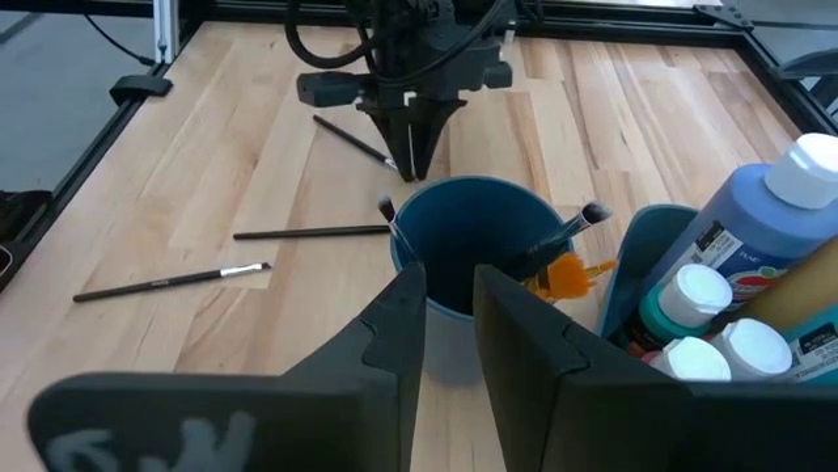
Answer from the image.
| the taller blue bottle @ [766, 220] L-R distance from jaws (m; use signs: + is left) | -0.151 |
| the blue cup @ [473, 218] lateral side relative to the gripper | right |
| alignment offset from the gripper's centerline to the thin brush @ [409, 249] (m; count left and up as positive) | (0.014, -0.024) |
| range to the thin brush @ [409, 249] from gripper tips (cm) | 10.4 |
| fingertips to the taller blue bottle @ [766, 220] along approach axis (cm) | 8.8 |
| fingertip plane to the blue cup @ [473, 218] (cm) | 12.6 |
